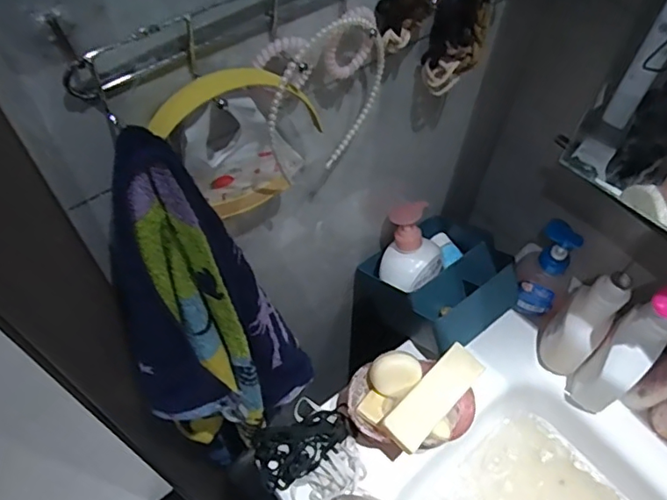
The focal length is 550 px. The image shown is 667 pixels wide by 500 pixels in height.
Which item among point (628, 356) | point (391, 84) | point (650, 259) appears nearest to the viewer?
point (391, 84)

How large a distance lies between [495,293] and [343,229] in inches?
8.73

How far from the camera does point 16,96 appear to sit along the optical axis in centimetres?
30.7

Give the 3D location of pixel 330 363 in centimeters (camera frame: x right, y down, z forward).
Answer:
(-0.5, 20.1, 96.9)

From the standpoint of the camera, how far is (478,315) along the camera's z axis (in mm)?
714

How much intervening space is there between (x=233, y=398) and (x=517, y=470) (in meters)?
0.448

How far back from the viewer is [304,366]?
25.80 inches

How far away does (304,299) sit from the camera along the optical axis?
74.6cm

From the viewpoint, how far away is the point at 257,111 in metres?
0.396

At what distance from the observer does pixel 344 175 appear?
58.1cm

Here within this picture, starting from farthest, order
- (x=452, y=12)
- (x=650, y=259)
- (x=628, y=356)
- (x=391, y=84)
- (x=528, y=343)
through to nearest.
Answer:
(x=528, y=343) → (x=650, y=259) → (x=628, y=356) → (x=391, y=84) → (x=452, y=12)

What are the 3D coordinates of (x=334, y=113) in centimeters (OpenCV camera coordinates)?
(0.1, -12.3, 49.4)

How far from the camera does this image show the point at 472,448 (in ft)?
2.480

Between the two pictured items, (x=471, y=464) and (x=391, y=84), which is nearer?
(x=391, y=84)

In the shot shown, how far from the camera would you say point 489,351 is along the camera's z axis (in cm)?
75.8

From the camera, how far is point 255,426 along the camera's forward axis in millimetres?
650

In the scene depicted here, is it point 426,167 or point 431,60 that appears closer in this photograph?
point 431,60

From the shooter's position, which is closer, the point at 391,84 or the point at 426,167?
the point at 391,84

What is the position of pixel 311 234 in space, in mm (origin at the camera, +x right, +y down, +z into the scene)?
(-25, -18, 624)

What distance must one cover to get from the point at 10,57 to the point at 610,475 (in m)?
0.799

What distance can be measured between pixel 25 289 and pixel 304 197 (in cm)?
28.3

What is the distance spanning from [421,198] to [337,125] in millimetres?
261
